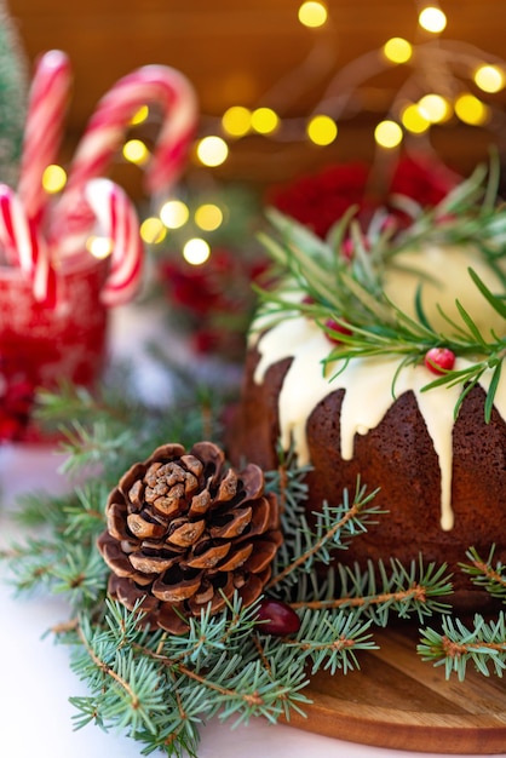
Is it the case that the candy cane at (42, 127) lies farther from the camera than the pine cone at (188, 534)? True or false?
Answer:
true
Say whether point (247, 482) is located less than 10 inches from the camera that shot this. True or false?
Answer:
false
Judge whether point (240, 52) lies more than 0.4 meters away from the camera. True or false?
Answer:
true
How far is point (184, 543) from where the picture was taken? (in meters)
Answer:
0.491 meters
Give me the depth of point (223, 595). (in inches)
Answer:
19.4 inches
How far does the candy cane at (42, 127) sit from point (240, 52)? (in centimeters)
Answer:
22.4 centimeters
